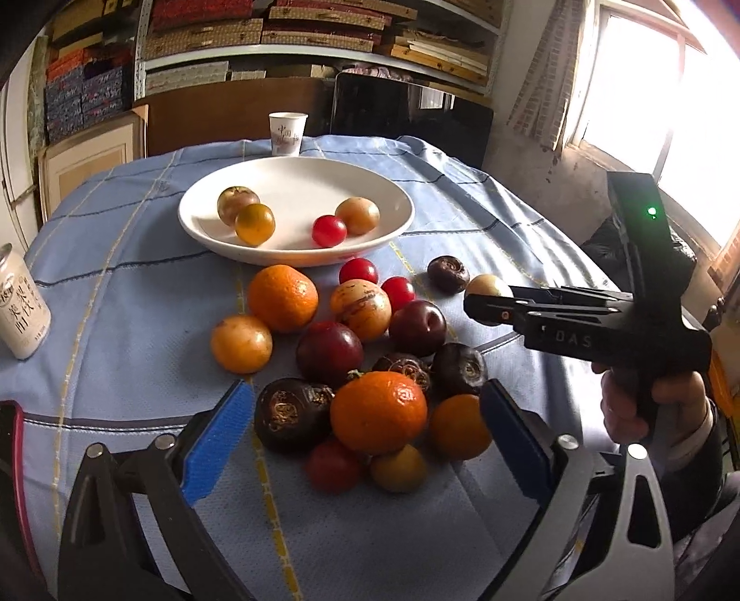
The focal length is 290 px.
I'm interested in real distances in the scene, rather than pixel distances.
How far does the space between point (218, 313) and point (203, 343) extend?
1.13 inches

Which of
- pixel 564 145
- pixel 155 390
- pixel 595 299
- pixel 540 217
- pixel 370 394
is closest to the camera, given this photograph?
pixel 370 394

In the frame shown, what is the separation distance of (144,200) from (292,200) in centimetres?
23.4

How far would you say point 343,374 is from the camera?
15.7 cm

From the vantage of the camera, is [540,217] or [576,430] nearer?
[576,430]

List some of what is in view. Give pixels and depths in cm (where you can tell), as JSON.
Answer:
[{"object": "large orange", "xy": [378, 413], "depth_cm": 11.5}, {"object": "drink can", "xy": [19, 309]}, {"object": "red phone", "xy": [12, 444]}, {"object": "paper cup", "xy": [288, 133], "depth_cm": 43.0}]

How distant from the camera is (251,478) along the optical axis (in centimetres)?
12.0

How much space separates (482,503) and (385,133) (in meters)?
1.433

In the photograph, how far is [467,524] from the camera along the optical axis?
0.368ft

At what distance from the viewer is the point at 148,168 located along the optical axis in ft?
1.273

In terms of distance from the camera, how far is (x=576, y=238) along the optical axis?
116.2 cm

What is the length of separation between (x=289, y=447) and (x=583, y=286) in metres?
0.417

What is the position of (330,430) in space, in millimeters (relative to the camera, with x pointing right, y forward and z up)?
(-18, 138, -66)

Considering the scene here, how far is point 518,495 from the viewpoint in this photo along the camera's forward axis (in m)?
0.123

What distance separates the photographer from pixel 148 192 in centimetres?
32.0

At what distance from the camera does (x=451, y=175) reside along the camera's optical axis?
0.532m

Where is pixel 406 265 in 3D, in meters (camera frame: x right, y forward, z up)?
(0.040, 0.276, 0.039)

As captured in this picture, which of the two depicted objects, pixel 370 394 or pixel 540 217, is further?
pixel 540 217
